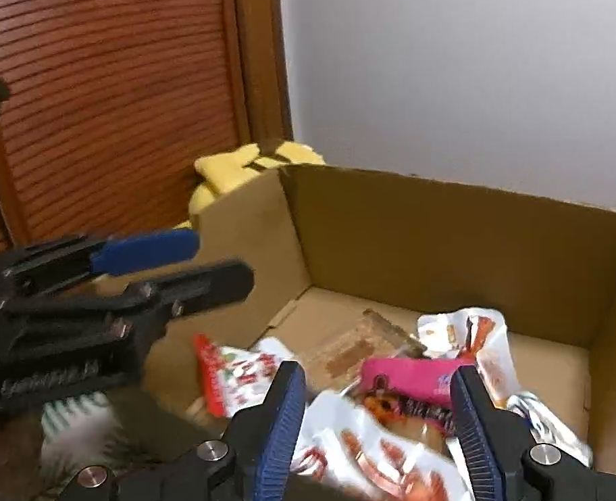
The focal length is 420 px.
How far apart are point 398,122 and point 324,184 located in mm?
1737

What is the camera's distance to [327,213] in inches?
14.14

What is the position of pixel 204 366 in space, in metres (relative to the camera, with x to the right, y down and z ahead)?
(-0.076, 0.081, 0.283)

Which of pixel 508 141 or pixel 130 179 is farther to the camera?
pixel 508 141

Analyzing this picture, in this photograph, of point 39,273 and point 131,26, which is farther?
point 131,26

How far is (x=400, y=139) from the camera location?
197.1 centimetres

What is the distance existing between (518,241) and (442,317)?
0.08 meters

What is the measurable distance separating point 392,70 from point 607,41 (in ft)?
3.28

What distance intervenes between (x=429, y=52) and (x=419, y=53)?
0.162 feet

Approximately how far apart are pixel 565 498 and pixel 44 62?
2.936 feet

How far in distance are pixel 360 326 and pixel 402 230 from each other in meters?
0.08

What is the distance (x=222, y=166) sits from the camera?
972mm

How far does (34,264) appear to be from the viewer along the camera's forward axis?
165 millimetres

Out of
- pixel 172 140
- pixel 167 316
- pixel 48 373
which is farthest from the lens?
pixel 172 140

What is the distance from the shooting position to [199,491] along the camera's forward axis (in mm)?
66

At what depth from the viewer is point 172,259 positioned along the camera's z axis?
21.6cm

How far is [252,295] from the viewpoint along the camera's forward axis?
1.133ft

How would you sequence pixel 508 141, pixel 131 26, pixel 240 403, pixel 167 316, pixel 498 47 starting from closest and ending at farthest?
1. pixel 167 316
2. pixel 240 403
3. pixel 131 26
4. pixel 498 47
5. pixel 508 141

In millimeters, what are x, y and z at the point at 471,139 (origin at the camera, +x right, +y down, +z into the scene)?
(744, -523, 1773)

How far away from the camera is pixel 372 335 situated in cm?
31.0

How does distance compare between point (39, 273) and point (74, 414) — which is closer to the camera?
point (39, 273)

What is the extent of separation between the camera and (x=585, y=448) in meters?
0.19

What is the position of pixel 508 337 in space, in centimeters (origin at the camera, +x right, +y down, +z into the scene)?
(16.3, 7.2, 30.6)
